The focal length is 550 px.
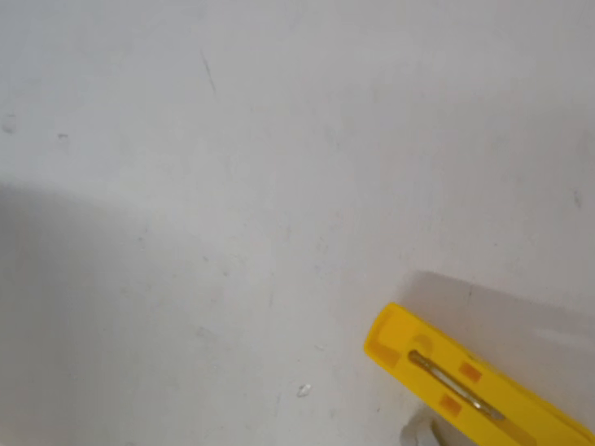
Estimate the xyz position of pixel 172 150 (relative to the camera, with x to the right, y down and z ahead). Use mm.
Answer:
(-30, -15, 143)

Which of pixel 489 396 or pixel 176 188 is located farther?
pixel 176 188

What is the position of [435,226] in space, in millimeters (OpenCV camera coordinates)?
(33, 1, 127)

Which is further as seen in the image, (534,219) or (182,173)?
(182,173)

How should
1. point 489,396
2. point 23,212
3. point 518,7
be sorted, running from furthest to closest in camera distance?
point 23,212, point 518,7, point 489,396

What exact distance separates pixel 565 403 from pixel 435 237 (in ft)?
0.15

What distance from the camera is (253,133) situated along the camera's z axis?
13.9 cm

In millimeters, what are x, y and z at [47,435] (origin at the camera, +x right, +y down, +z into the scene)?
(-65, 53, 143)

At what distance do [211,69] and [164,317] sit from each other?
0.06m

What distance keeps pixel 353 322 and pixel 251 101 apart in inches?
2.20

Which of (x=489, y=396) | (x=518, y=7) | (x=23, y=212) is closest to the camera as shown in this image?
(x=489, y=396)

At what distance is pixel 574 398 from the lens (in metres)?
0.12

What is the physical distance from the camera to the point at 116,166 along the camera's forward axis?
0.15 meters

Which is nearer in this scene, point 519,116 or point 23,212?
point 519,116

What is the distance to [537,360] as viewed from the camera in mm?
118

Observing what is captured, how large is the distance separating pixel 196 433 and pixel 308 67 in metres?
0.09

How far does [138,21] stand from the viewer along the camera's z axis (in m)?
0.15

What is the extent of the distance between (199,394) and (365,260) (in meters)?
0.05

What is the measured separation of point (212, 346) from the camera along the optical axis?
136mm

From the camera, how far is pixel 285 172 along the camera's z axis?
0.14m

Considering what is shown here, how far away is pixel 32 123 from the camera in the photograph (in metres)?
0.15

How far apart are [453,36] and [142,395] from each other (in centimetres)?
11.1

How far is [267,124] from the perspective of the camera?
0.455 feet
